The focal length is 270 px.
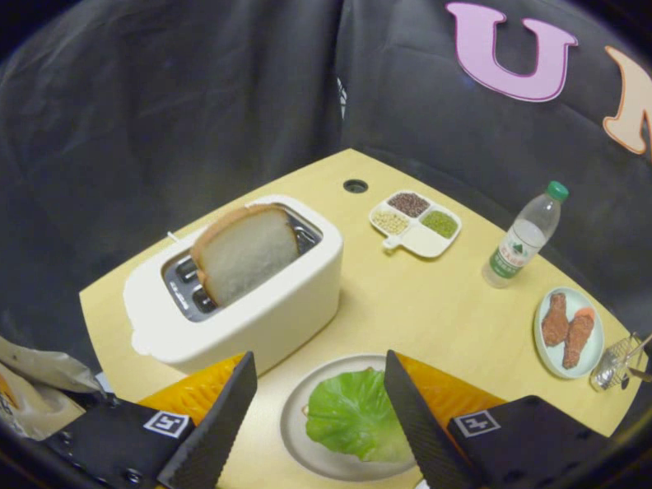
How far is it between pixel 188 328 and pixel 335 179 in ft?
1.697

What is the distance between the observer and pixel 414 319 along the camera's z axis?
0.360 metres

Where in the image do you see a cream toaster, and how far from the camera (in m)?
(258, 309), 0.196 m

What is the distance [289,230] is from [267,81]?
0.599 metres

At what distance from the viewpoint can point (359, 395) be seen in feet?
0.831

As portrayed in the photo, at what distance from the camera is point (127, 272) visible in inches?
15.21

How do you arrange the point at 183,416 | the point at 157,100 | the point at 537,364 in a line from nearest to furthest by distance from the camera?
the point at 183,416 < the point at 537,364 < the point at 157,100

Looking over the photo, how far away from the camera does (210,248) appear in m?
0.177

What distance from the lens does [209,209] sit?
0.720 m

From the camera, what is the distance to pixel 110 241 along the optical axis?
1.824 ft

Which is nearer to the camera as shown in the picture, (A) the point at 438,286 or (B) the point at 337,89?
(A) the point at 438,286

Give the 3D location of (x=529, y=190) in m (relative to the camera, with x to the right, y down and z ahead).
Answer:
(0.452, -0.144, 0.464)

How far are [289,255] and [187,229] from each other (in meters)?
0.344

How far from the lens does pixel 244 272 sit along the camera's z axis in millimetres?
208

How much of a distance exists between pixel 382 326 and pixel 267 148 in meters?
0.628

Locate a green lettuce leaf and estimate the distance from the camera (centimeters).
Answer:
(356, 412), 23.9 centimeters

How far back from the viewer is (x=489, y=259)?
0.399 meters

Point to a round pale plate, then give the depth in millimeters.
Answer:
(297, 433), 225 millimeters

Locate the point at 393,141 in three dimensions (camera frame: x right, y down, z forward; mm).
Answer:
(182, -322, 665)

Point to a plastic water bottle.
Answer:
(525,238)

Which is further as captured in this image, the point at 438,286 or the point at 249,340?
the point at 438,286
